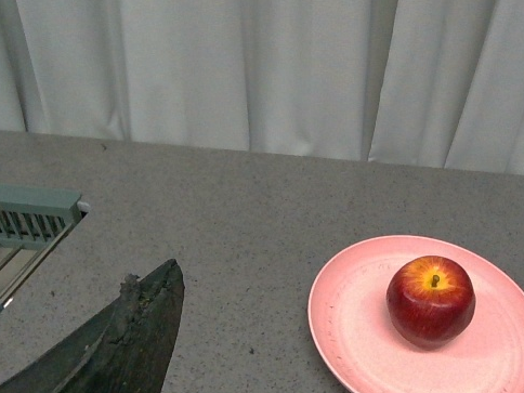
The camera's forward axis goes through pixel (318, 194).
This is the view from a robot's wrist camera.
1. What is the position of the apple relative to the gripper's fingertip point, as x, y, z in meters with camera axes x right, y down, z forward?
0.089, 0.071, 0.276
